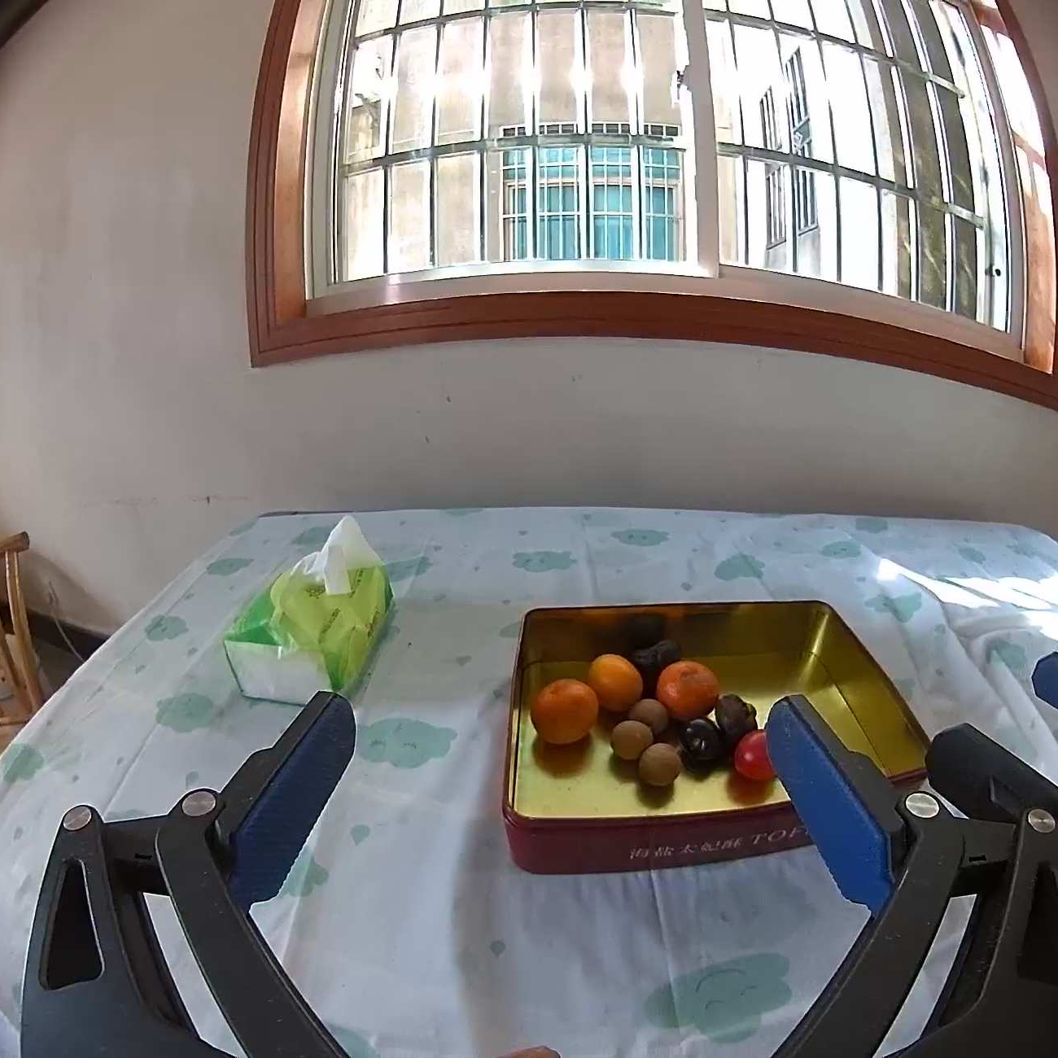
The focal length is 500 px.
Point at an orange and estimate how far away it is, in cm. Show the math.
Position in the image: (563, 710)
Endpoints: (530, 711), (597, 711)
Apparent size = 597 − 530 = 67 px
Physical size ≈ 4.0 cm
Distance = focal length × physical size ÷ apparent size = 500 × 4.0 ÷ 67 = 29.9 cm
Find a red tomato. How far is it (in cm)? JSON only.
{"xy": [753, 754], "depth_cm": 25.6}
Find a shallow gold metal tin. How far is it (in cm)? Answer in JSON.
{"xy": [767, 652], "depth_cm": 36.8}
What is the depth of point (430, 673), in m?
0.360
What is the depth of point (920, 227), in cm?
67.2
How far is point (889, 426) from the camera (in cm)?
66.1
